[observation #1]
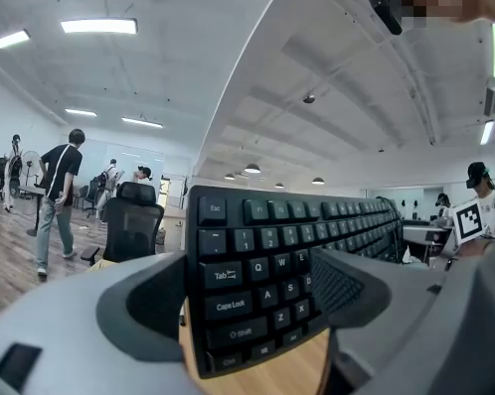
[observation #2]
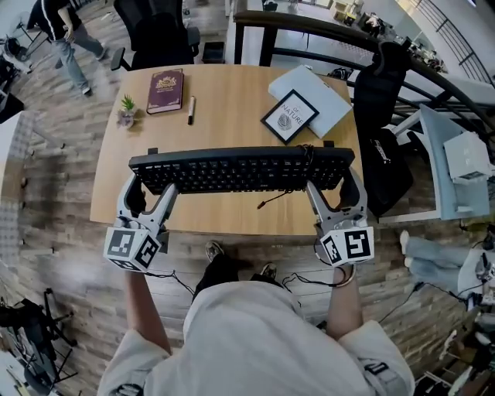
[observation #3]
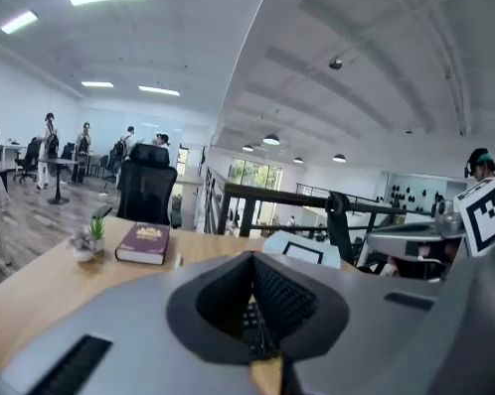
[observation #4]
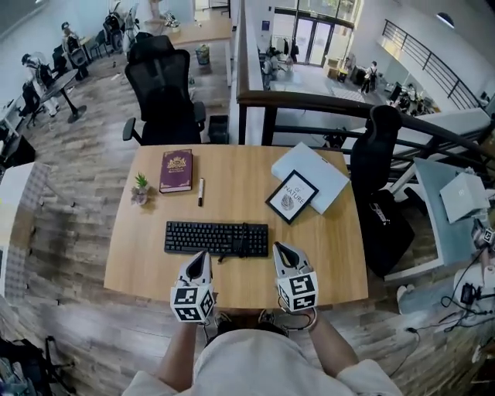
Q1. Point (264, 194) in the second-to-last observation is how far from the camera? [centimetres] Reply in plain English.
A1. I'd estimate 87 centimetres.

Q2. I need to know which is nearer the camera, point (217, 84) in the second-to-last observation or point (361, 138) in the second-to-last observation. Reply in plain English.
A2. Pretty sure it's point (217, 84) in the second-to-last observation.

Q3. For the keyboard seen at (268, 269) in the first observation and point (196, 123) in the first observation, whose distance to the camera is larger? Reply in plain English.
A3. I think point (196, 123) in the first observation.

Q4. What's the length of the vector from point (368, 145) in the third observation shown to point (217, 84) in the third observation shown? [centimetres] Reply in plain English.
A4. Straight line: 603 centimetres.

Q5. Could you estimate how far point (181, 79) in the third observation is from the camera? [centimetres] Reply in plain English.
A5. 356 centimetres, roughly.

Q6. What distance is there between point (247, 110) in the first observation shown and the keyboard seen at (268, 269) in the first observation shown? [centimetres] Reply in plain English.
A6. About 420 centimetres apart.

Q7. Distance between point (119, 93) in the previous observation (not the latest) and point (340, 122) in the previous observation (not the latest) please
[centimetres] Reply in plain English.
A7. Roughly 777 centimetres in a straight line.

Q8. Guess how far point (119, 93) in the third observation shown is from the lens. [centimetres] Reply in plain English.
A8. The depth is 340 centimetres.

